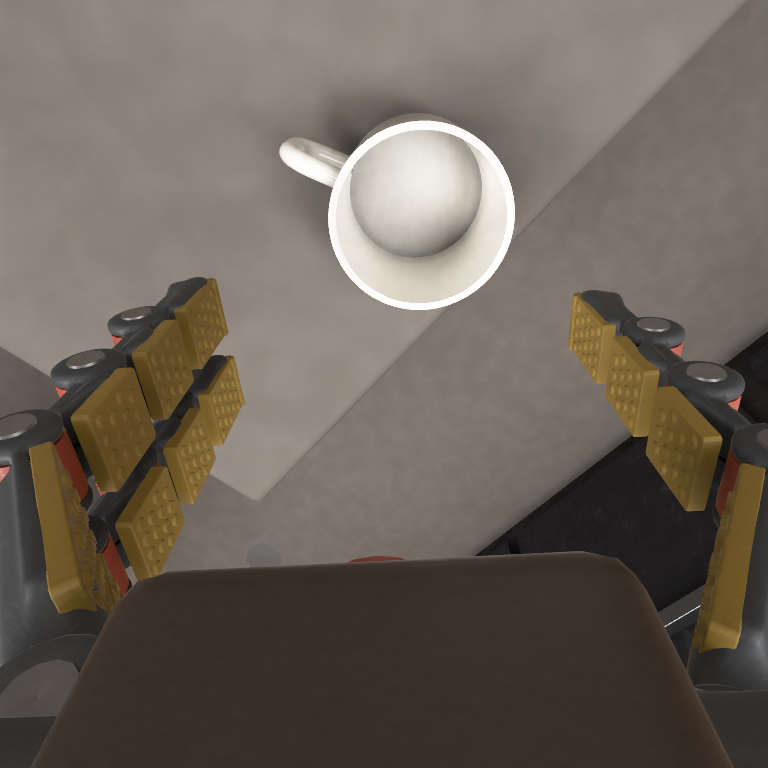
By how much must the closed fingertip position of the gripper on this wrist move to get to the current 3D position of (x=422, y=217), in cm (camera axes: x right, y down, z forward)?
(2.2, -10.2, 21.6)

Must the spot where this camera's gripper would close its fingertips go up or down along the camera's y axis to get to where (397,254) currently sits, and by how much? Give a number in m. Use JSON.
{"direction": "up", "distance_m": 0.080}

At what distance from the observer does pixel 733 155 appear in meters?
1.07

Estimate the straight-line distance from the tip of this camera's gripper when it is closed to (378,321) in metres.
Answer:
0.26

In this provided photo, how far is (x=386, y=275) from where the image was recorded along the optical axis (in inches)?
13.93

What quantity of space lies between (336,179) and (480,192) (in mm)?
124

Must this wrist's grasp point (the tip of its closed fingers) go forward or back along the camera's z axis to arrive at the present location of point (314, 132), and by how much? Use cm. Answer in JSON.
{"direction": "forward", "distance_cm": 19.6}

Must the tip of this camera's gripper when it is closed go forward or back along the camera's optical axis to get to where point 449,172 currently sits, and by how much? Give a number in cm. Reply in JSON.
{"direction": "forward", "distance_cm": 20.1}

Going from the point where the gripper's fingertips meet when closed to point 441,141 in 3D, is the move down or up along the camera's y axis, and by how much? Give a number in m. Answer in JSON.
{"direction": "up", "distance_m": 0.144}

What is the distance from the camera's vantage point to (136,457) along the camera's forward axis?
11.8cm

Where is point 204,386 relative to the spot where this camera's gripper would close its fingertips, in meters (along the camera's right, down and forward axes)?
(-0.056, 0.012, -0.005)

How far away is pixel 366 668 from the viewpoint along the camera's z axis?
0.03 meters

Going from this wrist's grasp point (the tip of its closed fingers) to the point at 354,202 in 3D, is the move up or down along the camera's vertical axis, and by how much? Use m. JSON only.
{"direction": "up", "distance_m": 0.111}

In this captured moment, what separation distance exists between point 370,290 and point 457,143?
0.12 metres

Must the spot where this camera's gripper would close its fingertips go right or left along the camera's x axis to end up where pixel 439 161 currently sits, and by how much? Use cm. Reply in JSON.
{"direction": "right", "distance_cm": 3.2}

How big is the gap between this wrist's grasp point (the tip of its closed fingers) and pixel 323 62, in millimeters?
260

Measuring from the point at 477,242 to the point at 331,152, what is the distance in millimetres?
106

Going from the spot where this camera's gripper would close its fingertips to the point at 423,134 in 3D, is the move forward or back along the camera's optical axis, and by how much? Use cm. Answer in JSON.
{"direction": "forward", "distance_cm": 19.0}

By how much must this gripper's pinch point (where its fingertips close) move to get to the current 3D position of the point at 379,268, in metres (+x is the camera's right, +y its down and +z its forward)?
(-0.007, -0.062, 0.189)

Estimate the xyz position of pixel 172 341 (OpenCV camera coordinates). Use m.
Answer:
(-0.051, -0.010, 0.137)
